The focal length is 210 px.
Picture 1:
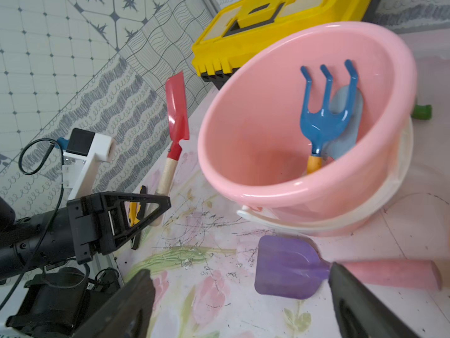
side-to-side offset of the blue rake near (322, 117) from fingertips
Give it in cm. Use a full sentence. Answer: The lateral shift required before the jaws line up with the blue rake near (322, 117) is 10.8 cm right.
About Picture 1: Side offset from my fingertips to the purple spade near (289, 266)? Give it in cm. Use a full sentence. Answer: Lining my fingers up with the purple spade near (289, 266) takes a sideways move of 6.9 cm right.
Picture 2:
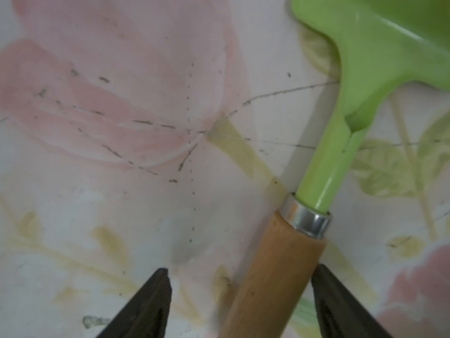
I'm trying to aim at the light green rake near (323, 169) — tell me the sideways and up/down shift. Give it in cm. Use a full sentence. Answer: For a straight-on approach to the light green rake near (323, 169), shift the end effector 3.1 cm right and 4.9 cm up.
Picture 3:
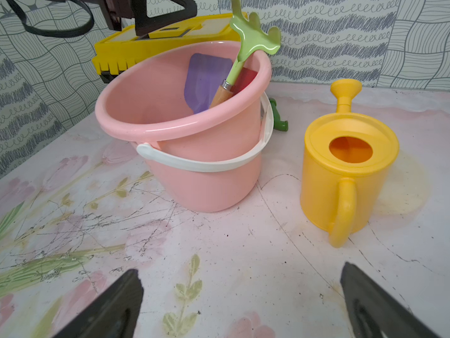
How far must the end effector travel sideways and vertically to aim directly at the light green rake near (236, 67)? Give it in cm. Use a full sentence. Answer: In the wrist camera view, aligning the jaws with the light green rake near (236, 67) takes a move of 0.5 cm left and 6.1 cm up.
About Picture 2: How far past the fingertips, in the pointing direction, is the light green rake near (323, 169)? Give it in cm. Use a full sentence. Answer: Projected onto the approach axis, the distance from the fingertips to the light green rake near (323, 169) comes to 0.6 cm.
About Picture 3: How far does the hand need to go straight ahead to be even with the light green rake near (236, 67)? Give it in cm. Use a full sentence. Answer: The forward distance from the fingertips along the tool axis to the light green rake near (236, 67) is 24.5 cm.
